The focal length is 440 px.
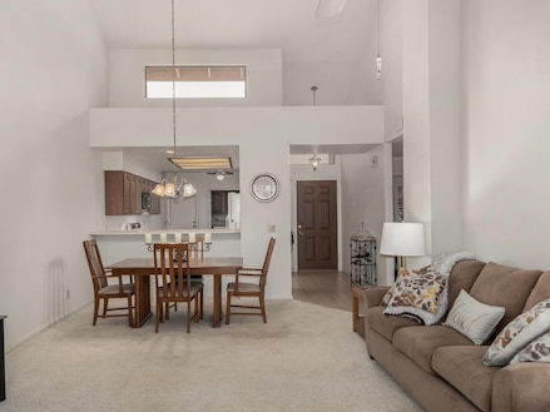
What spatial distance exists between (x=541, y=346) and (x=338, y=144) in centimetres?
464

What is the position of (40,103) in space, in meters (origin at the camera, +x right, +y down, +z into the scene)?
(-2.51, -1.10, 4.60)

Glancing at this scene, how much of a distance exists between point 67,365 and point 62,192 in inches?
92.2

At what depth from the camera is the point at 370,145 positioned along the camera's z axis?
6.76 metres

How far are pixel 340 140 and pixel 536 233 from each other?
11.2ft

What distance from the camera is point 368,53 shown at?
7404mm

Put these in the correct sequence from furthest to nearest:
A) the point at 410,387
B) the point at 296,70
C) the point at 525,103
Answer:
1. the point at 296,70
2. the point at 525,103
3. the point at 410,387

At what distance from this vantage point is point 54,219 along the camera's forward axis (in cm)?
492

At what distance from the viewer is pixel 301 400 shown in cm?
293

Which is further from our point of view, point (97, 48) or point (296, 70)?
point (296, 70)

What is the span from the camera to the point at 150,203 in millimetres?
8894

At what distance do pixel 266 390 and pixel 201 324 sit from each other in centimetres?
201

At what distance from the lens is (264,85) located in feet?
23.9

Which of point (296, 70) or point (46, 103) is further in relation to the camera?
point (296, 70)

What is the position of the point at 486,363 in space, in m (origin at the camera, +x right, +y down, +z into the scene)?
(1.09, 0.82, 2.35)

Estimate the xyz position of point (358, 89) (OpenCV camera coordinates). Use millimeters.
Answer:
(1441, -2022, 7918)

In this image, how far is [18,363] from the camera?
11.6 ft

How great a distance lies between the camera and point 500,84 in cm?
378

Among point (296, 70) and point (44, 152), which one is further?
point (296, 70)

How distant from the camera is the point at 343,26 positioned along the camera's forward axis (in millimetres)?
7092

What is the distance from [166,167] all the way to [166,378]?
7390 millimetres

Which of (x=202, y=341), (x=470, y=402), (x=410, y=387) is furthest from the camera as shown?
(x=202, y=341)

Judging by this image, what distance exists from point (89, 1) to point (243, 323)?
493cm
